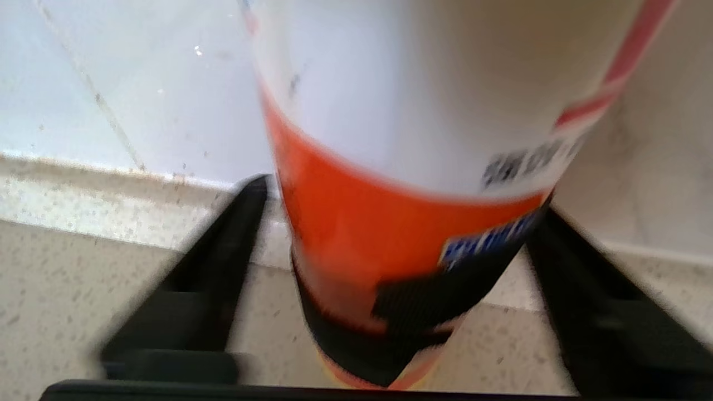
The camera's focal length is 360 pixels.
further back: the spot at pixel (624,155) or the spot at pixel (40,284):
The spot at pixel (40,284).
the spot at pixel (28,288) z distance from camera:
185 millimeters.
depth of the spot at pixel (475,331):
178 millimeters.
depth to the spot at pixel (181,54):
123 millimeters.
